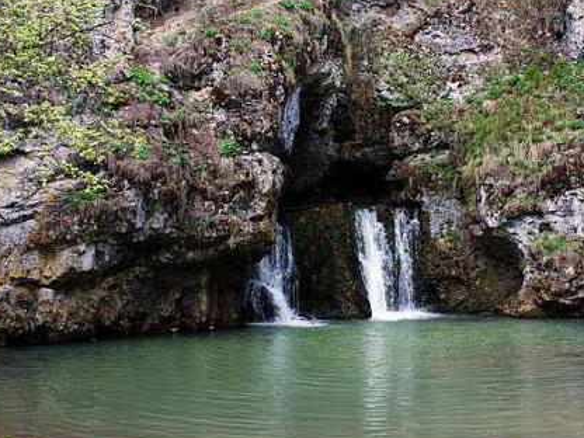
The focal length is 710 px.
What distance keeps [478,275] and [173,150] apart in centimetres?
1194

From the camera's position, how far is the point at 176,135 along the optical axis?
69.6 feet

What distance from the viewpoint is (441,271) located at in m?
25.8

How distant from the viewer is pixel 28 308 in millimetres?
18731

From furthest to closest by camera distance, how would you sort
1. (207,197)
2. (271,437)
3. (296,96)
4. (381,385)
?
(296,96), (207,197), (381,385), (271,437)

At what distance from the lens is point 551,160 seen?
23.7 m

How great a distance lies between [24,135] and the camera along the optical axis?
1018cm

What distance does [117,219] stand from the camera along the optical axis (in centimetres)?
1914

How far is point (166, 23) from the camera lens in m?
25.0

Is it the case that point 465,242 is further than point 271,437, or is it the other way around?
point 465,242

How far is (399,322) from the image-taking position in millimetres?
22657

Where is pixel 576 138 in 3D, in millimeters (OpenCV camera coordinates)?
(9659, -2742, 23701)

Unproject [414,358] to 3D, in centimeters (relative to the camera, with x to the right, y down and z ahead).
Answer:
(264, 300, 1520)

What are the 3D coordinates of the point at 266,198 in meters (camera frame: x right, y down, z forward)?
(-0.77, -0.61, 21.51)

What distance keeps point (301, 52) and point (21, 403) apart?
51.7ft

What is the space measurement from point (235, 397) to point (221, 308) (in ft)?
36.6

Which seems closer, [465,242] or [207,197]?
[207,197]

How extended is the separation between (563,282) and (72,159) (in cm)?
1536

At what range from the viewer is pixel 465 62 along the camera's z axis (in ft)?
99.6

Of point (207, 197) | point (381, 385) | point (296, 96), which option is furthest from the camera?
point (296, 96)

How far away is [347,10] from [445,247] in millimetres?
12336

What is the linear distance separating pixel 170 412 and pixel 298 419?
76.9 inches
